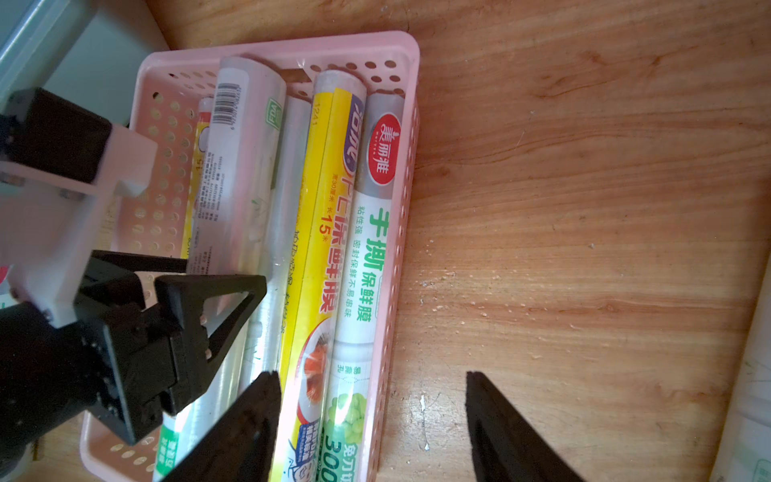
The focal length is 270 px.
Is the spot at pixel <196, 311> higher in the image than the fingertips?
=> Yes.
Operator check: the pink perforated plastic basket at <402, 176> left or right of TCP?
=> Right.
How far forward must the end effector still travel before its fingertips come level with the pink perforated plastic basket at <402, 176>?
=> 4 in.
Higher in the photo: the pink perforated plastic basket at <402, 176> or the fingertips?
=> The pink perforated plastic basket at <402, 176>.
